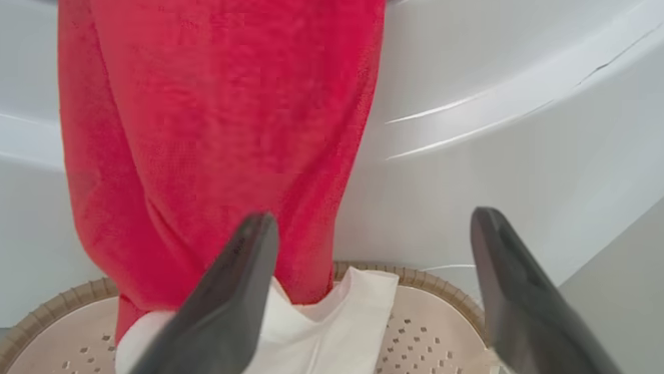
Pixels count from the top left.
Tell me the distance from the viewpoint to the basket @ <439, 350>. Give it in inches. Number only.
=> 12.8
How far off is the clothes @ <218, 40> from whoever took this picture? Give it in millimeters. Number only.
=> 152
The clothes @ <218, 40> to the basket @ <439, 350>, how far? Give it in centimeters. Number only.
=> 25.4
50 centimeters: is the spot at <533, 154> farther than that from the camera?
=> nope
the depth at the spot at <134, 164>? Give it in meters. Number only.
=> 0.174
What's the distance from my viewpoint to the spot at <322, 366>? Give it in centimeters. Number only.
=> 24.4
